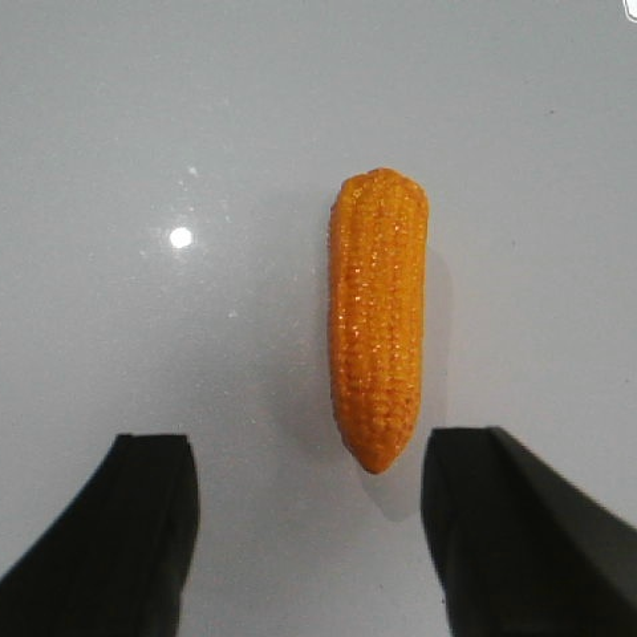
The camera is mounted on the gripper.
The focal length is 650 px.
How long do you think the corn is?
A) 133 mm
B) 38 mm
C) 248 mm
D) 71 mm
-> A)
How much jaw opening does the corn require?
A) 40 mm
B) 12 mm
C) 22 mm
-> A)
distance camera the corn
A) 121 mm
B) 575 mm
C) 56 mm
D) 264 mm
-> D)
